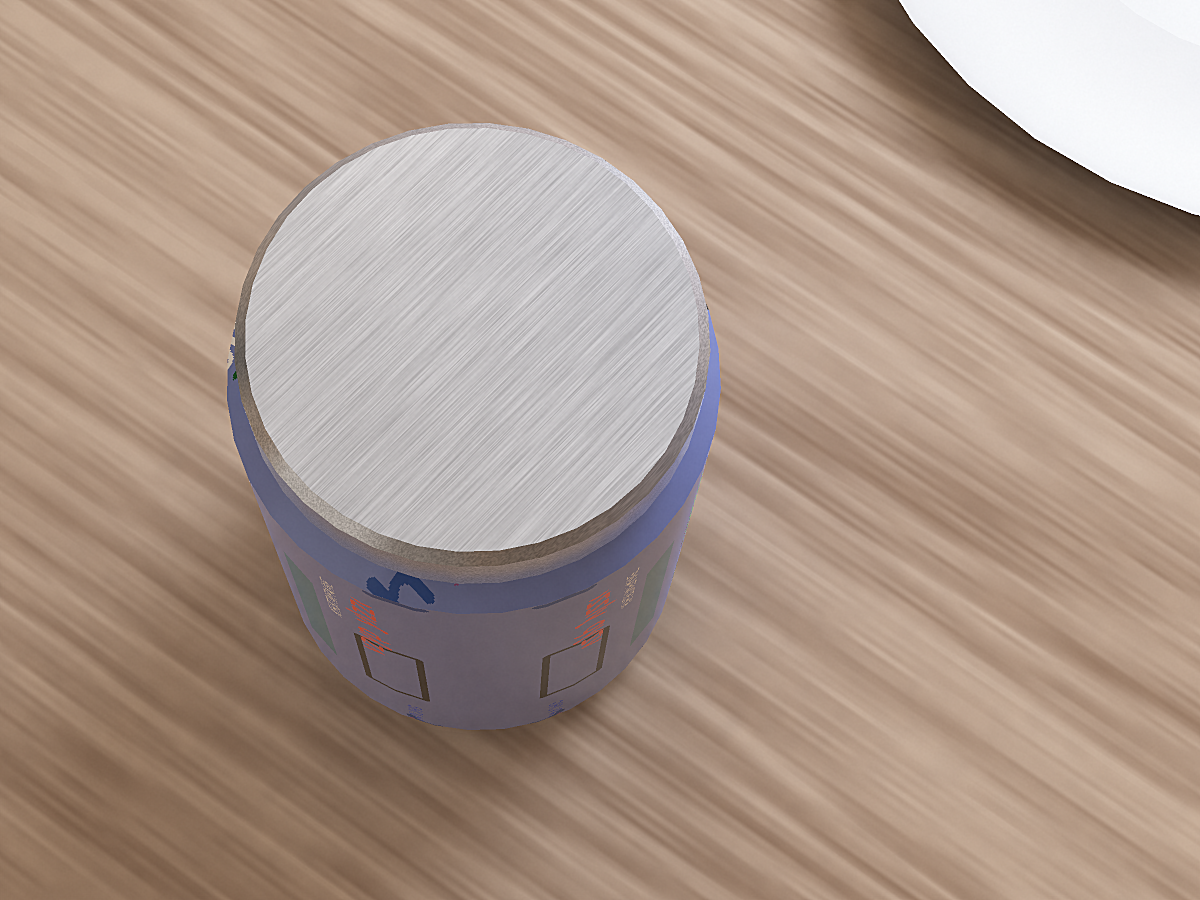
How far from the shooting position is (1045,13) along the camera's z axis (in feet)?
1.705

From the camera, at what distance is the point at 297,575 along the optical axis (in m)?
0.399

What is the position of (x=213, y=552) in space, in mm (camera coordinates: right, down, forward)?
(-87, 23, 480)

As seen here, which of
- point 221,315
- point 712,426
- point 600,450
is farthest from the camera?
point 221,315

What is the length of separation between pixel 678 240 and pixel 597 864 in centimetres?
15.9

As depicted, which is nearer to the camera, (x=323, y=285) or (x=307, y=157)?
(x=323, y=285)

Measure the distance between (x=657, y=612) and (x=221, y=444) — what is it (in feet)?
0.359

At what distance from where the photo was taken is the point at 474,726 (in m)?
0.460

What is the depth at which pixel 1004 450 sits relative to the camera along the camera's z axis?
0.495m

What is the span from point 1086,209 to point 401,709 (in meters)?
0.204

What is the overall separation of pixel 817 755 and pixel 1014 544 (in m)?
0.068

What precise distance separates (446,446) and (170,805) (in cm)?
15.1

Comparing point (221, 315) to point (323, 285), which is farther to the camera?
point (221, 315)

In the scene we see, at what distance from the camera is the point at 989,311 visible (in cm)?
50.6

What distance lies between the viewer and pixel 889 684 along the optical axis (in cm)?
47.7

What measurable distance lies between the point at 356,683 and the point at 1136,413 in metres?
0.191

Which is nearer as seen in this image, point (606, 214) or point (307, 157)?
point (606, 214)

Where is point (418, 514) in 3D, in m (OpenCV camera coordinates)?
(-0.030, 0.010, 0.348)

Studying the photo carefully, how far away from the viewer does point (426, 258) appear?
362mm

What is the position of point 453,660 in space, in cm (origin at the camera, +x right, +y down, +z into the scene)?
(-2.7, 3.9, 39.9)

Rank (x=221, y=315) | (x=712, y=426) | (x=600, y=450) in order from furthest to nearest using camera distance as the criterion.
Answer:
(x=221, y=315) > (x=712, y=426) > (x=600, y=450)

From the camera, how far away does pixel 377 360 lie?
14.01 inches

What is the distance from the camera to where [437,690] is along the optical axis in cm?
42.8
